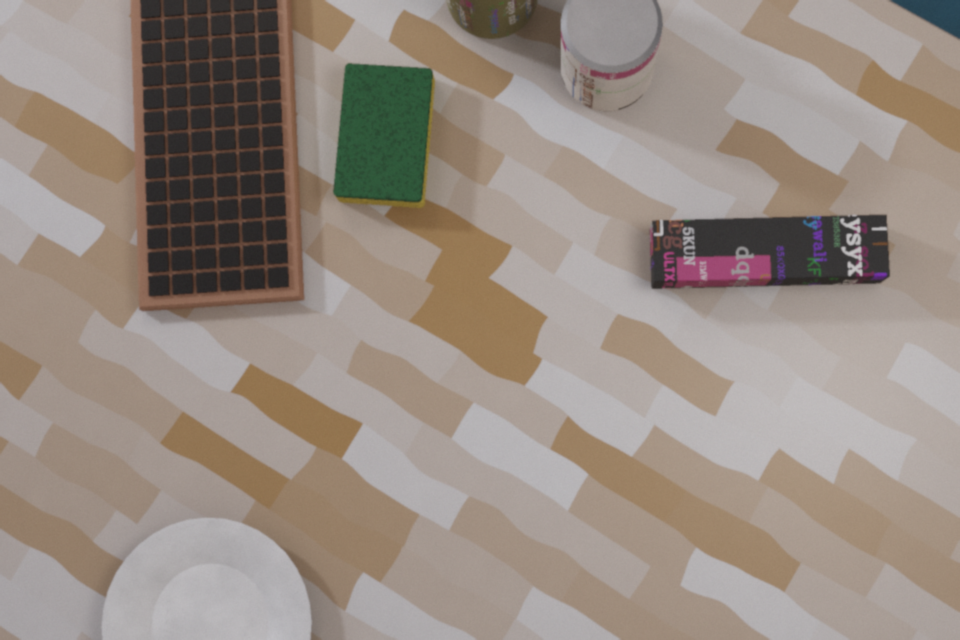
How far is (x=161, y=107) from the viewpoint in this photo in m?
1.147

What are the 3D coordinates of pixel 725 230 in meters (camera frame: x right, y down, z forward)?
(0.187, -0.068, 1.090)

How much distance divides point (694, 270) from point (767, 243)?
59 millimetres

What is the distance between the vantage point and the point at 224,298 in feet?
3.696

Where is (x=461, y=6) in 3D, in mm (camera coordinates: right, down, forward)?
(-14, -240, 1096)

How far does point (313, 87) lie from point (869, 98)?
17.47 inches

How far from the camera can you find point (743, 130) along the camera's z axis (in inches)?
44.73

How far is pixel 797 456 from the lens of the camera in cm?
110.0

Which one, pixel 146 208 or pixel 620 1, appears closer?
pixel 620 1

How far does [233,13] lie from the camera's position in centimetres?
115.7

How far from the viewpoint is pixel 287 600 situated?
1.094m

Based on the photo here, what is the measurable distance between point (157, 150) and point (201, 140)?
3.6 centimetres

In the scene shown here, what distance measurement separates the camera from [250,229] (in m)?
1.130

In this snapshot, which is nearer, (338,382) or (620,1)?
(620,1)

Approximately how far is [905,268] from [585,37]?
312 millimetres

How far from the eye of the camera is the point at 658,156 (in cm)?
113.7
